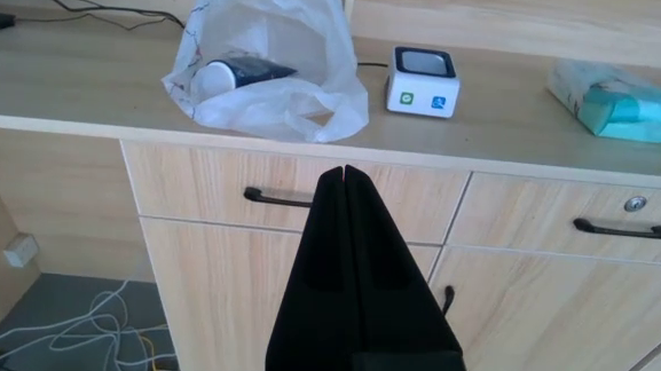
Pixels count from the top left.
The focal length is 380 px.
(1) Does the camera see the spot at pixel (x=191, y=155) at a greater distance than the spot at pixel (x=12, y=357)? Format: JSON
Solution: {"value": false}
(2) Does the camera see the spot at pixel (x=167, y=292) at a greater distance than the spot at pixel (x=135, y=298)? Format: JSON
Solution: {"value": false}
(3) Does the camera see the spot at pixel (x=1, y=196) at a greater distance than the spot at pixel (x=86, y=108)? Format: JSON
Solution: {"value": true}
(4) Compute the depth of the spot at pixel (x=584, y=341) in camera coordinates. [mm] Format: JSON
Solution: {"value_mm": 653}
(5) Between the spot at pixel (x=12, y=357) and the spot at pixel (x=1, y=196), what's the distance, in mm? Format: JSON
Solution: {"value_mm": 523}
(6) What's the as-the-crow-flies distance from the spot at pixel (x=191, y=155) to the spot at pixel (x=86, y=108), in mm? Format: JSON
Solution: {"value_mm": 146}
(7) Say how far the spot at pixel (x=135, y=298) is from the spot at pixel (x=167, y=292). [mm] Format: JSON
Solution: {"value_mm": 850}
